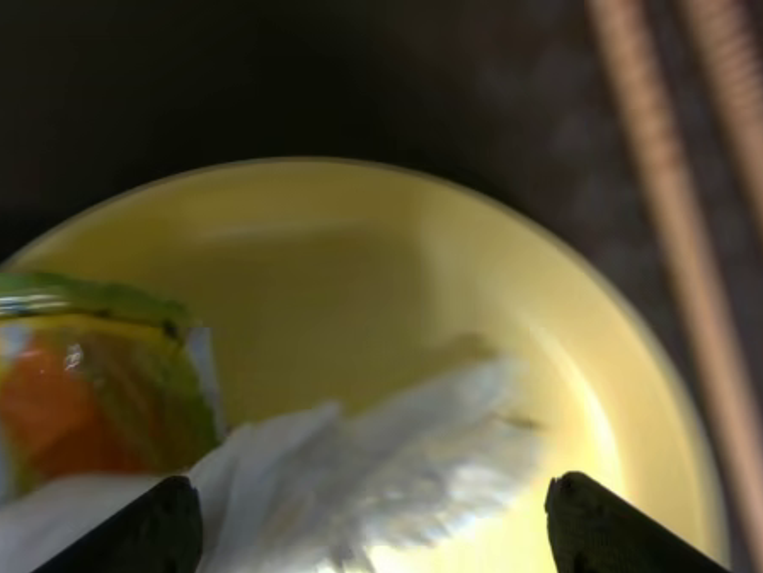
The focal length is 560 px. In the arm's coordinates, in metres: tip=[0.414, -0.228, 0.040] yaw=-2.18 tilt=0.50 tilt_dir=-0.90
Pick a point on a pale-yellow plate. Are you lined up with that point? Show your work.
Pale-yellow plate: at (360, 275)
Going straight down, the gripper lands at: (345, 459)
Error right in the image ~ 0.004 m
Error up in the image ~ 0.042 m
Image right, in the arm's axes = (cos(yaw), sin(yaw)) = (cos(-2.18), sin(-2.18)) = (-0.572, -0.820)
Image up, in the arm's axes = (-sin(yaw), cos(yaw)) = (0.820, -0.572)
Move = error right * image right + error up * image up = 0.004 * (-0.572, -0.820) + 0.042 * (0.820, -0.572) = (0.032, -0.027) m
New position = tip + move = (0.414, -0.228) + (0.032, -0.027) = (0.446, -0.255) m
Length of the move = sqrt(0.032**2 + (-0.027)**2) = 0.042 m
Lined up (within 0.02 m)? 0.042 >= 0.02, so no
